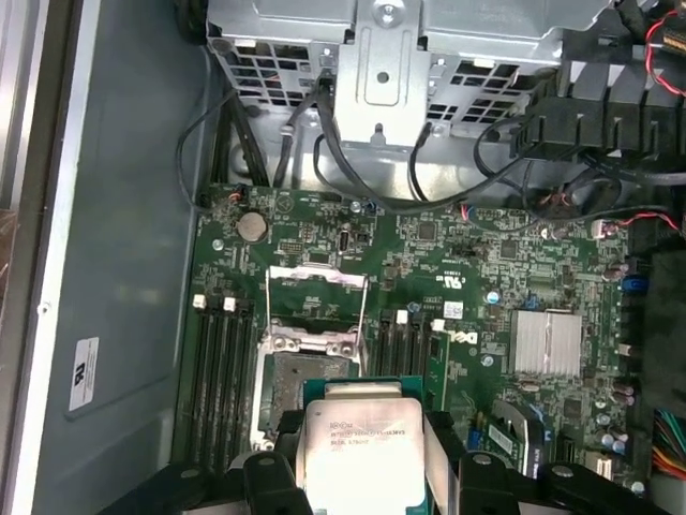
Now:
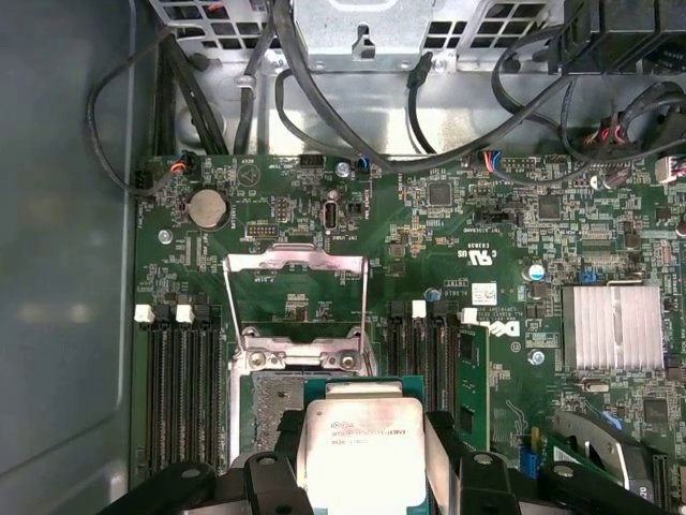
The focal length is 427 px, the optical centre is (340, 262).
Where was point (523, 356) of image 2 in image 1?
[478, 359]
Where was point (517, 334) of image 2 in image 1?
[475, 342]
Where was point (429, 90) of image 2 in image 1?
[427, 150]
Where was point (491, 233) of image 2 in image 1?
[463, 264]
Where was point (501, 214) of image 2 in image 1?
[470, 251]
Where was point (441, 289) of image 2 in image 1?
[420, 303]
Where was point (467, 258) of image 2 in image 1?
[443, 281]
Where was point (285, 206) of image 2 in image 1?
[310, 230]
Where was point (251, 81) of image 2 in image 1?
[291, 129]
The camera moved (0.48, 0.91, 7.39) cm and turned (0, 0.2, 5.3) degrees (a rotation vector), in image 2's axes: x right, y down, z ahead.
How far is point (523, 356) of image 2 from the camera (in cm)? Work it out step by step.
Match in image 1: (478, 359)
Lens distortion: small
Without the rotation = (478, 359) rotated by (0, -0.2, -5.3) degrees = (485, 346)
Shift in x = 485 - 523 = -38 px
Pixels from centre = 485 - 340 = 145 px
Depth = (focal length * move right - pixels from centre * move ahead) / shift = (427 * 0.48 - 145 * 7.39) / (-38) = (204.96 - 1071.55) / (-38) = -866.59 / (-38) = 22.8 cm
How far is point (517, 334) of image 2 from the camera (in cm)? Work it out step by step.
Match in image 1: (475, 342)
Lens distortion: small
Without the rotation = (475, 342) rotated by (0, -0.2, -5.3) degrees = (480, 329)
Shift in x = 480 - 517 = -37 px
Pixels from centre = 480 - 340 = 140 px
Depth = (focal length * move right - pixels from centre * move ahead) / shift = (427 * 0.48 - 140 * 7.39) / (-37) = (204.96 - 1034.6) / (-37) = -829.64 / (-37) = 22.4 cm
